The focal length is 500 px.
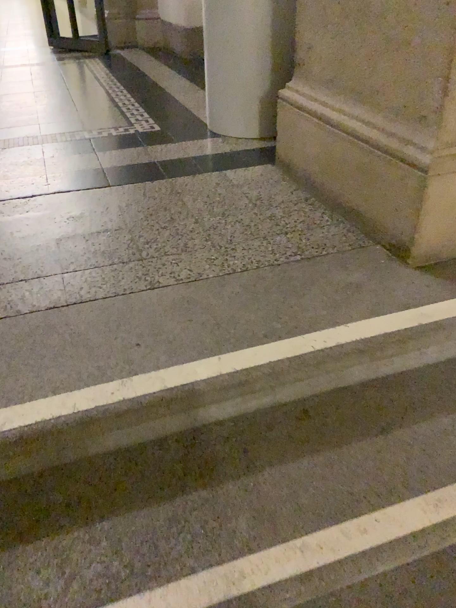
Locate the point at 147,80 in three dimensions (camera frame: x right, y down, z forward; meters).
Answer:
(-0.57, -1.55, 3.61)

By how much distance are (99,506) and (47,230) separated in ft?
2.91

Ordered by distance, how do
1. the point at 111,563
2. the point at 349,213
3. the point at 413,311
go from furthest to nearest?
the point at 349,213
the point at 413,311
the point at 111,563

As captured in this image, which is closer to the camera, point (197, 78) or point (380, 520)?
point (380, 520)

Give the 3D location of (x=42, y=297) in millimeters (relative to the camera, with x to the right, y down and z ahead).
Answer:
(-435, -1, 1192)

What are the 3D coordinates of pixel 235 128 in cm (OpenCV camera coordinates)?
(3, -72, 216)

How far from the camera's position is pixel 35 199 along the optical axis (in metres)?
1.71

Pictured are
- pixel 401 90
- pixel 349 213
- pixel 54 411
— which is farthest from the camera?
pixel 349 213

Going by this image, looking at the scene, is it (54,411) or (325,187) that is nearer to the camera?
(54,411)

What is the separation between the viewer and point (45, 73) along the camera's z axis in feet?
12.6

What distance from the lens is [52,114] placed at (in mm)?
2760

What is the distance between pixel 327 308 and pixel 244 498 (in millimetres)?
441

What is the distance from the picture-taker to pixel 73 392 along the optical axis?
3.00 feet

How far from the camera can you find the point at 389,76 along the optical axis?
4.01 ft

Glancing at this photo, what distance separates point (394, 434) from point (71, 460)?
2.09 feet

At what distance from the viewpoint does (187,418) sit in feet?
3.33

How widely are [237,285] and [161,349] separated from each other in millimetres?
282

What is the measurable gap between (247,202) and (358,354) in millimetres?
768

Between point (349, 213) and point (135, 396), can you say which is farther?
point (349, 213)

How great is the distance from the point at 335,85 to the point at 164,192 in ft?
2.11

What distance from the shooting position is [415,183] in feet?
3.78

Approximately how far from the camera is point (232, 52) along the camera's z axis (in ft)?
6.61

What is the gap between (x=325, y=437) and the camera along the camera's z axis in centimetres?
101
